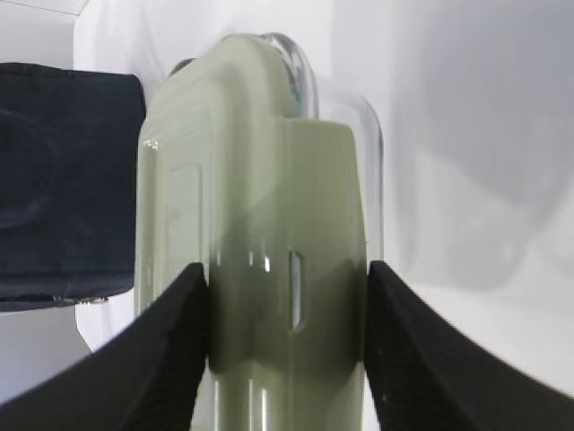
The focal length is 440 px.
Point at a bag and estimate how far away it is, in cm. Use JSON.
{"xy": [63, 179], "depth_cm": 40.7}
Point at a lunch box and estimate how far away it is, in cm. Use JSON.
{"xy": [250, 179], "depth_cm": 10.6}
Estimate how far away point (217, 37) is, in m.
0.351
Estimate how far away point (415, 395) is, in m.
0.076
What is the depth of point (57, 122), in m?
0.428
